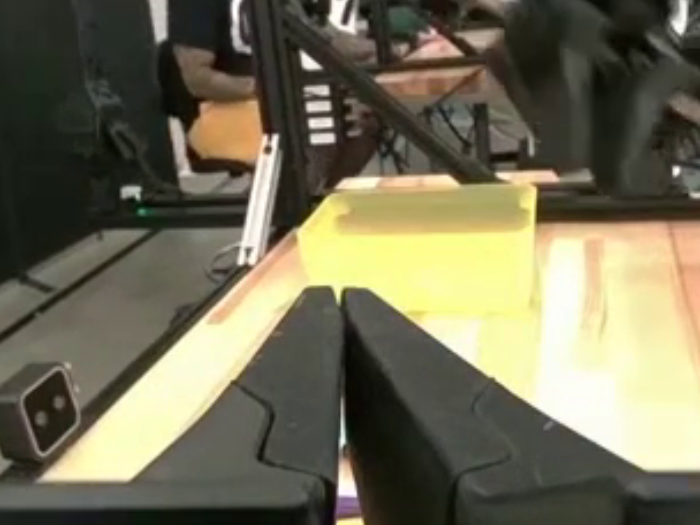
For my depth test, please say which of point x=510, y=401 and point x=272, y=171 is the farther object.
Point x=272, y=171 is the farther one.
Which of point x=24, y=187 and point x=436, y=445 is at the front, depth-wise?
I'd say point x=436, y=445.
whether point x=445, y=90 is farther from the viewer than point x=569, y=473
yes
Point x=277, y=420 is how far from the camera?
I'd say 6.8 centimetres.
